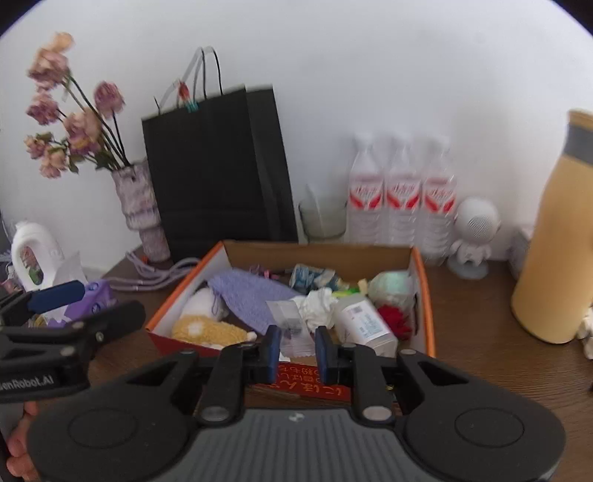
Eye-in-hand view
Please compute the straight-line distance between the white rectangular carton near x=365, y=323 and the point at x=219, y=248.
The point at x=219, y=248 lies at a distance from the white rectangular carton near x=365, y=323 of about 29.0 centimeters.
Out of the point at x=219, y=248 and the point at x=469, y=343, which one is the farther away?
As for the point at x=219, y=248 and the point at x=469, y=343, the farther away is the point at x=219, y=248.
ok so the white rectangular carton near x=365, y=323 and the point at x=321, y=128, which one is further away from the camera in this shot
Comparing the point at x=321, y=128 and the white rectangular carton near x=365, y=323, the more distant object is the point at x=321, y=128.
Estimate the distance between the camera and the point at x=235, y=148.
From the lens, the point at x=235, y=148 is about 38.6 centimeters away.
Could you work out the distance between the point at x=174, y=195 and the point at x=533, y=283?
A straight line from the point at x=174, y=195 to the point at x=533, y=283 would be 62.2 centimeters long.
Which is the more faraway one, the point at x=403, y=85 or the point at x=174, y=195?
Of the point at x=403, y=85 and the point at x=174, y=195, the one farther from the camera is the point at x=174, y=195.
